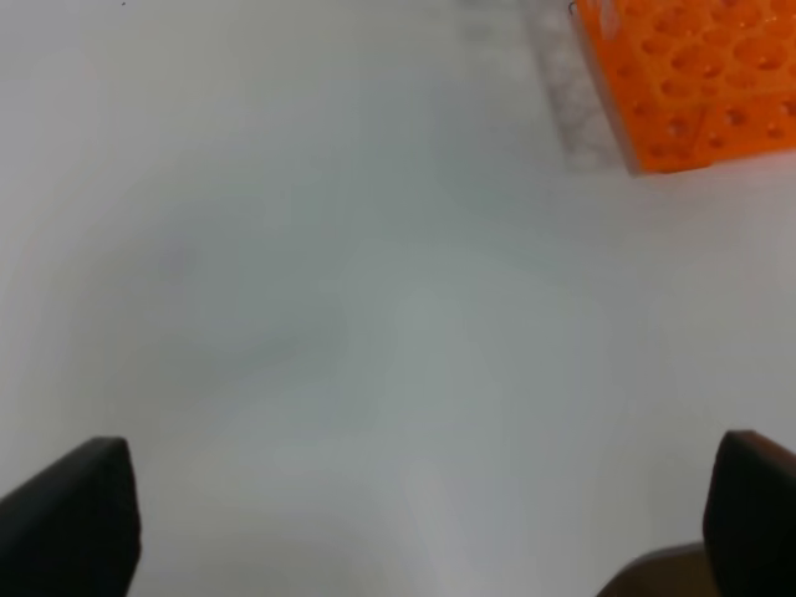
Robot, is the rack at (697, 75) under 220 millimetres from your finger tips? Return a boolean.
false
